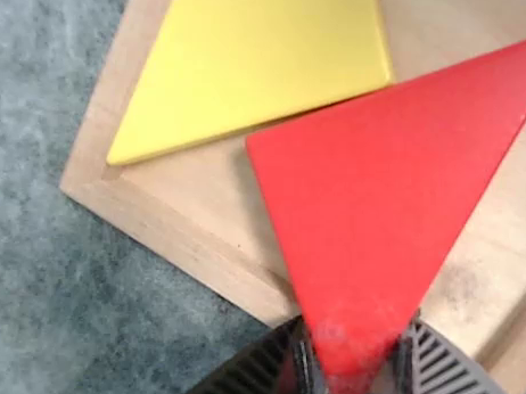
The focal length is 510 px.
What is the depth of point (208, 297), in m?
0.14
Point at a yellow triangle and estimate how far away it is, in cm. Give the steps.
Position in the image: (251, 51)
Opposite edges: (141, 75), (376, 6)
Size in the image = √((376 − 141)² + (75 − 6)²) = 245 px
True size ≈ 5.8 cm
Distance from the camera = focal length × true size ÷ size in the image = 510 × 5.8 ÷ 245 = 12.1 cm
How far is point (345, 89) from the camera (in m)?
0.12
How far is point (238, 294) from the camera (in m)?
0.13
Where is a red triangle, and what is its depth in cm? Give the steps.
Position in the image: (375, 180)
Opposite edges: (284, 122), (461, 226)
Size in the image = √((461 − 284)² + (226 − 122)²) = 205 px
True size ≈ 4.6 cm
Distance from the camera = focal length × true size ÷ size in the image = 510 × 4.6 ÷ 205 = 11.4 cm
